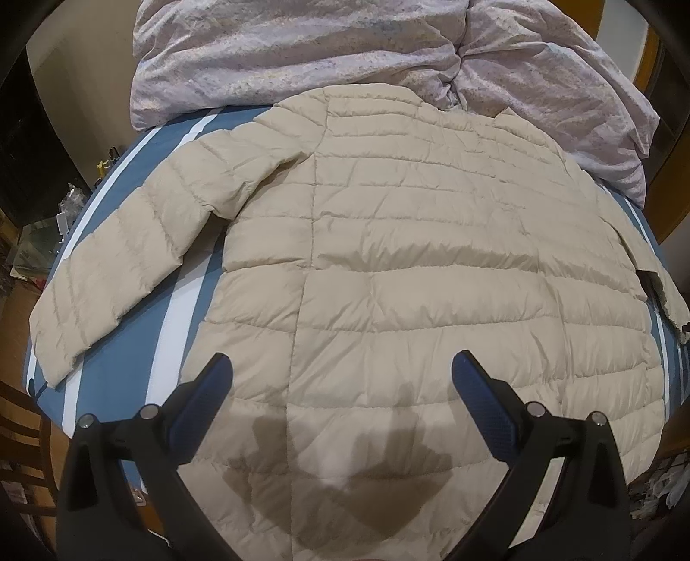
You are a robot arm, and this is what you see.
distance from point (340, 400) to point (497, 229)?
(A) 124 mm
(B) 188 mm
(B)
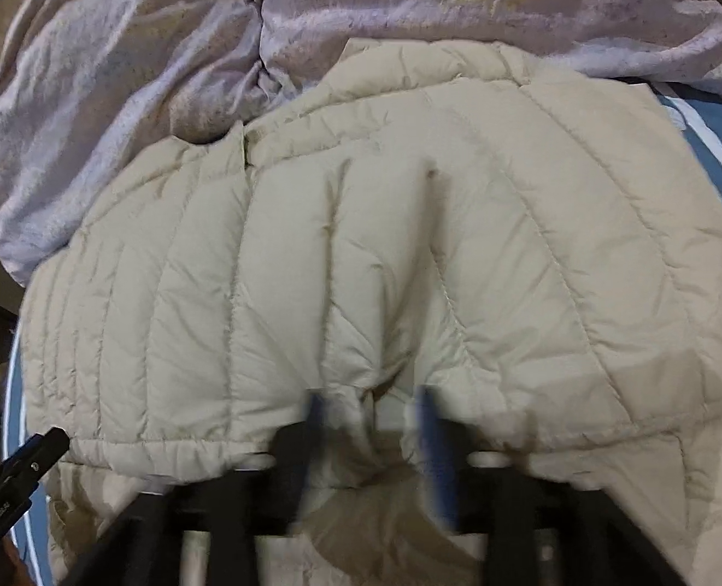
distance from point (170, 261) to point (200, 59)?
(A) 708 mm
(B) 377 mm
(C) 107 mm
(D) 200 mm
(D)
